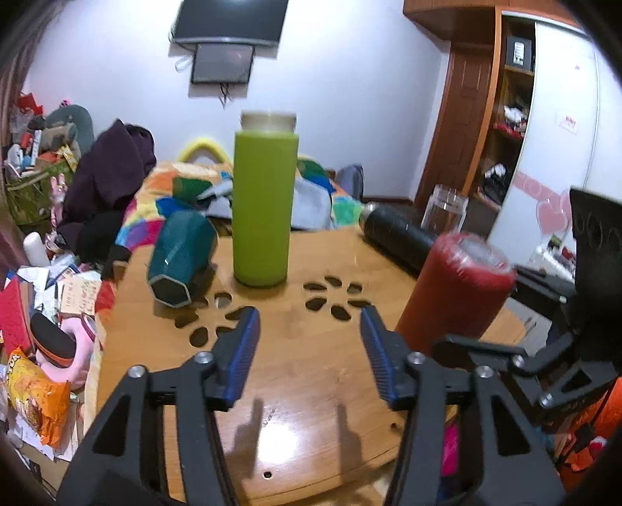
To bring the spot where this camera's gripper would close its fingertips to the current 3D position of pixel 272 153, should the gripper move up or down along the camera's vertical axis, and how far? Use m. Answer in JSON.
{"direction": "up", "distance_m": 0.121}

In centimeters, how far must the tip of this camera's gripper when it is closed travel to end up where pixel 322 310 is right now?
12.3

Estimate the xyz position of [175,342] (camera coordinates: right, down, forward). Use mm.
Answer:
(-124, 83, 181)

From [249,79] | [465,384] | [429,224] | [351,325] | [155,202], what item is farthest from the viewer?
[249,79]

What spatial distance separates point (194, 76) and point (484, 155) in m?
1.998

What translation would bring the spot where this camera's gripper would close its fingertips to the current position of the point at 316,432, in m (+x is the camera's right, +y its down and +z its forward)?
(0.004, 0.095, 0.005)

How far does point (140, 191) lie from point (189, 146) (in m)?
1.037

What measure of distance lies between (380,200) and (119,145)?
7.825 feet

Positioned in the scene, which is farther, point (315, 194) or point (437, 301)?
point (315, 194)

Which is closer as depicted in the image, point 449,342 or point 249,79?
point 449,342

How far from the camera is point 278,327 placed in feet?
0.724

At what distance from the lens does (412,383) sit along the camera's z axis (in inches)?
2.62

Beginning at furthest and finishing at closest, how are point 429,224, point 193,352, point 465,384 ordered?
point 429,224, point 193,352, point 465,384

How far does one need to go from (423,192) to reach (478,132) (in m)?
0.968

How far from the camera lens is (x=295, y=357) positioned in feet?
0.637

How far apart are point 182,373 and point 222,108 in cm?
179.4

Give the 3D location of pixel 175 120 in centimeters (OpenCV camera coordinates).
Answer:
(-95.3, -91.8, 129.3)

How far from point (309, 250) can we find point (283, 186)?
0.476 feet

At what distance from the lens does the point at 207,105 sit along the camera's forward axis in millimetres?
1328

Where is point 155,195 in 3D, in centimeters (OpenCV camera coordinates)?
(-48.5, -17.4, 61.6)

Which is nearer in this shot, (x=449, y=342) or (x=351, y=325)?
(x=449, y=342)

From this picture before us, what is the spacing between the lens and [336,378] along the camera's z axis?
0.585ft

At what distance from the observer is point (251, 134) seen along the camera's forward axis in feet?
0.603

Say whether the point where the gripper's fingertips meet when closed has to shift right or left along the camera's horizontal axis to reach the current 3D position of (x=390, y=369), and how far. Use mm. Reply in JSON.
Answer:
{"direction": "right", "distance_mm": 28}

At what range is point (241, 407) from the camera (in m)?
0.145

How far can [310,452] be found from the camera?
121 millimetres

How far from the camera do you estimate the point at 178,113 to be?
1.270m
